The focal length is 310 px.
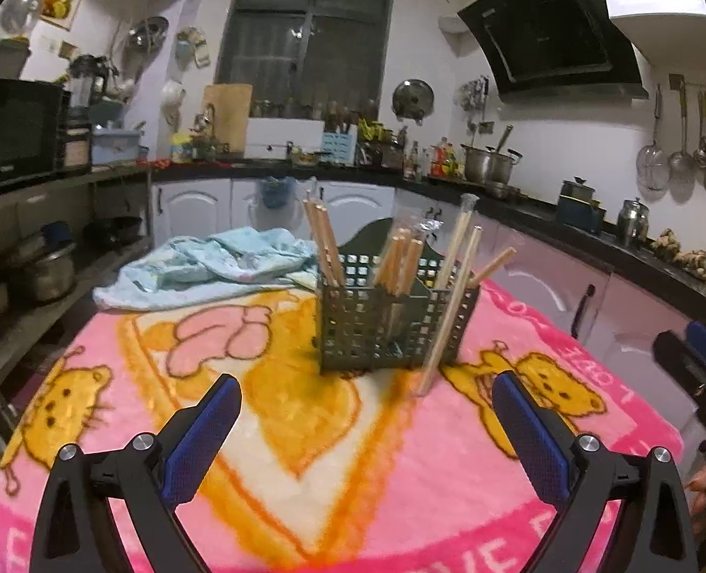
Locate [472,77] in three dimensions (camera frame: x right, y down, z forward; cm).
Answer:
(79.9, -143.3, 162.9)

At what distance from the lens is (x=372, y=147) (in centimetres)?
186.5

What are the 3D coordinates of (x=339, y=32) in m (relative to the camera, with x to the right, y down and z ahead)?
(-0.116, -1.834, 1.666)

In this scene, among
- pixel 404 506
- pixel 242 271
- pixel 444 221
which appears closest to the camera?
pixel 404 506

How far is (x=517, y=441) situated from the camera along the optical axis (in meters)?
0.082

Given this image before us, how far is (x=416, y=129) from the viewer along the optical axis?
1.934 m

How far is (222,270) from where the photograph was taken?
0.514 metres

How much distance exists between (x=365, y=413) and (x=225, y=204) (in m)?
1.371

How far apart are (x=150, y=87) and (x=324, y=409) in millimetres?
1962

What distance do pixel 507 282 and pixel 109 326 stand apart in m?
0.887

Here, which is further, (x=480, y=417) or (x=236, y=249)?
(x=236, y=249)

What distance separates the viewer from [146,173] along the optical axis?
118.0 centimetres

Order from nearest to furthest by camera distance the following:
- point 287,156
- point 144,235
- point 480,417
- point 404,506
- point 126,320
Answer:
point 404,506, point 480,417, point 126,320, point 144,235, point 287,156

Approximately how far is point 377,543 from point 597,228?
845mm

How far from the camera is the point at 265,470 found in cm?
20.9

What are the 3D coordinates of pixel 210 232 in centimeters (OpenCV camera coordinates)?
(-71.4, -27.1, 141.6)

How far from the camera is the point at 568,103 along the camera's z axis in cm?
95.9

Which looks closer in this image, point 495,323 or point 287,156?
point 495,323

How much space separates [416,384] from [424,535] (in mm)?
184

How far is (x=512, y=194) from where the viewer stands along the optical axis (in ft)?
3.164

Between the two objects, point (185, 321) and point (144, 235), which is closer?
point (185, 321)

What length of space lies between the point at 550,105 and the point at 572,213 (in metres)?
0.883

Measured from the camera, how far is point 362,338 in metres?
0.330
